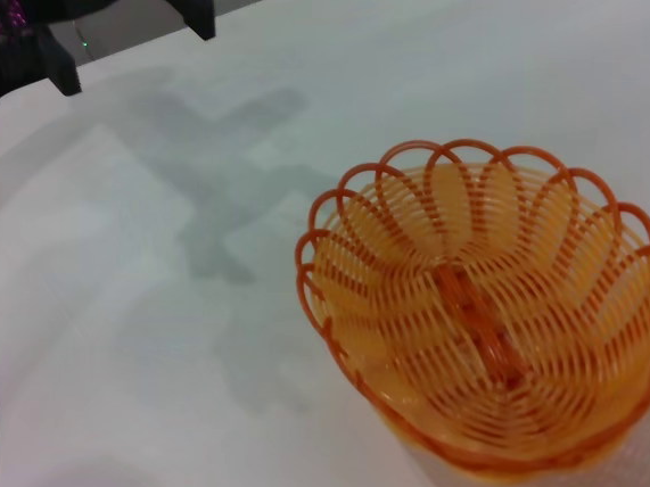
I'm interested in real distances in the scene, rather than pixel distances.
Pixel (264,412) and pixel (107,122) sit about 14 inches from each other.
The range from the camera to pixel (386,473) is 11 inches.
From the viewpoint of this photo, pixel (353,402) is 12 inches away.
